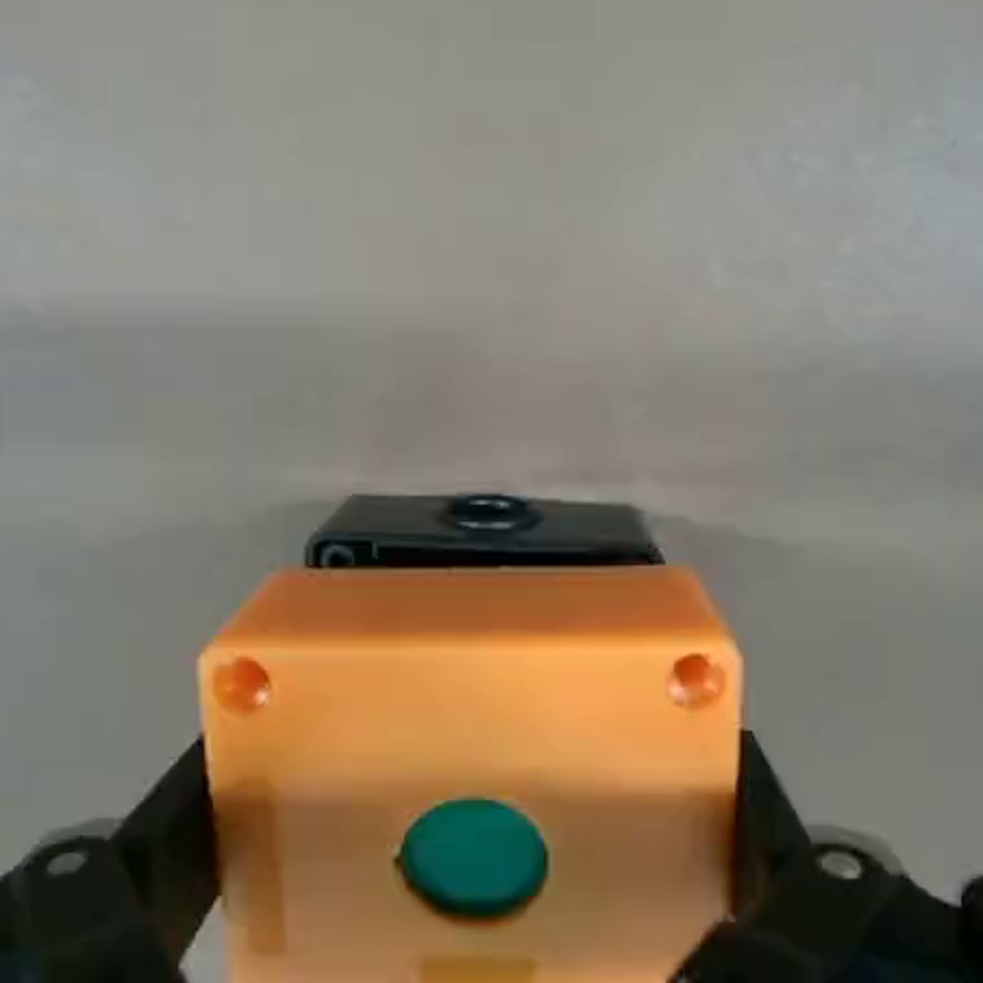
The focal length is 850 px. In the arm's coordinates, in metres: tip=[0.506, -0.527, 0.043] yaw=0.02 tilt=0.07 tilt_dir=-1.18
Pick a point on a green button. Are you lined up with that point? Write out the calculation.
Green button: at (473, 860)
Spot straight below the gripper: (485, 746)
Error right in the picture: about -0.001 m
Error up in the picture: about 0.002 m
Picture right, in the arm's axes = (cos(yaw), sin(yaw)) = (cos(0.02), sin(0.02)) = (1.000, 0.020)
Picture up, in the arm's axes = (-sin(yaw), cos(yaw)) = (-0.020, 1.000)
Move = error right * picture right + error up * picture up = -0.001 * (1.000, 0.020) + 0.002 * (-0.020, 1.000) = (-0.001, 0.002) m
Goal = tip + move = (0.506, -0.527) + (-0.001, 0.002) = (0.505, -0.525) m
Length of the move = sqrt((-0.001)^2 + 0.002^2) = 0.002 m
Lined up (within 0.02 m)? 0.002 < 0.02, so yes
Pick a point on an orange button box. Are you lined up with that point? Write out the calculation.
Orange button box: at (473, 701)
Spot straight below the gripper: (485, 746)
Error right in the picture: about 0.000 m
Error up in the picture: about 0.026 m
Picture right, in the arm's axes = (cos(yaw), sin(yaw)) = (cos(0.02), sin(0.02)) = (1.000, 0.020)
Picture up, in the arm's axes = (-sin(yaw), cos(yaw)) = (-0.020, 1.000)
Move = error right * picture right + error up * picture up = 0.000 * (1.000, 0.020) + 0.026 * (-0.020, 1.000) = (-0.001, 0.026) m
Goal = tip + move = (0.506, -0.527) + (-0.001, 0.026) = (0.505, -0.501) m
Length of the move = sqrt((-0.001)^2 + 0.026^2) = 0.026 m
Lined up (within 0.02 m)? 0.026 >= 0.02, so no
